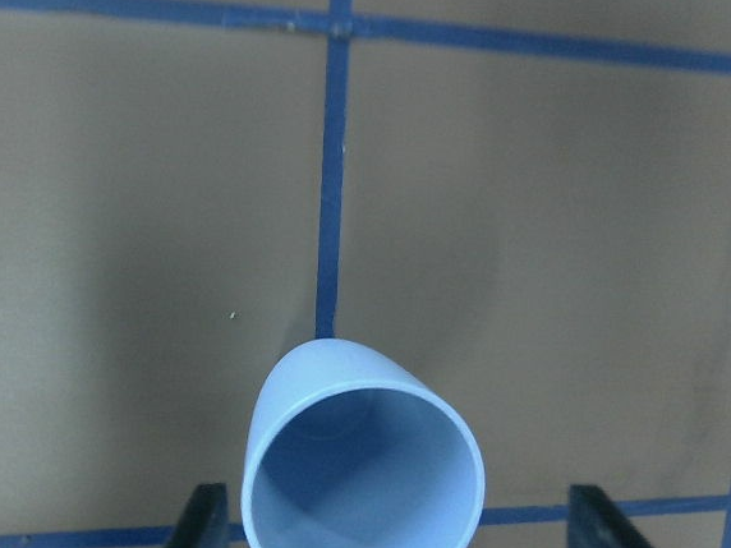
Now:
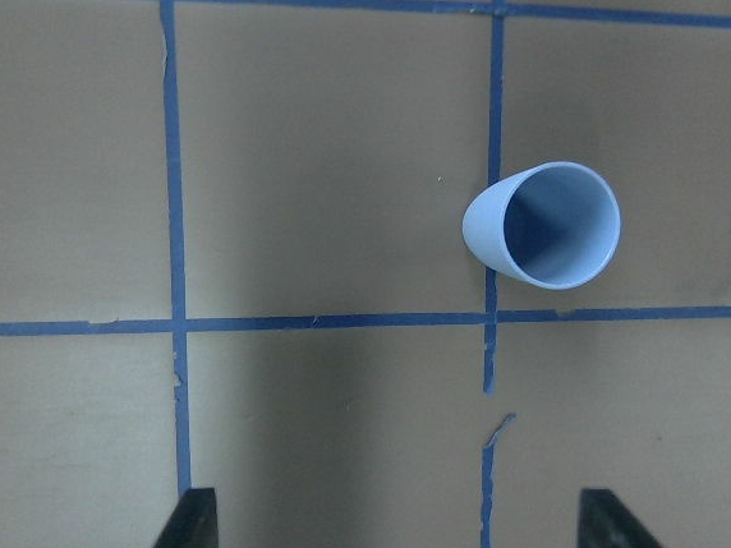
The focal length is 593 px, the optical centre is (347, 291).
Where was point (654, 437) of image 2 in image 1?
out of view
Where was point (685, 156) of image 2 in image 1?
[640, 280]
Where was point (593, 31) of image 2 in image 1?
[504, 73]
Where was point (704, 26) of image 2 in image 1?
[689, 73]
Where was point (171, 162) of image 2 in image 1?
out of view
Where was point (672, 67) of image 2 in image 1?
[631, 138]
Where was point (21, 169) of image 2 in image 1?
out of view
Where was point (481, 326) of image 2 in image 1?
hidden
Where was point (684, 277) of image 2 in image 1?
[622, 460]
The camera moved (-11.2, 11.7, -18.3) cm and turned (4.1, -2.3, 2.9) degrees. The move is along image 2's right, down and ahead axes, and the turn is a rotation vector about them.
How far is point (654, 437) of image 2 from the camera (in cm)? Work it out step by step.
In image 1: out of view, so can't triangulate
Depth by eye ≈ 50.2 cm
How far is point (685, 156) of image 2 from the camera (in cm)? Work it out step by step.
In image 1: (640, 280)
Lens distortion: small
Without the rotation = (640, 280) rotated by (-4.1, 2.3, -2.9) degrees = (670, 307)
Disparity in y = 307 - 156 = 151 px
Pixels from centre = 307 - 291 = 16 px
Depth = (focal length * move down - pixels from centre * move ahead) / disparity = (593 * 11.7 - 16 * (-18.3)) / 151 = (6938.1 - (-292.8)) / 151 = 7230.9 / 151 = 47.9 cm
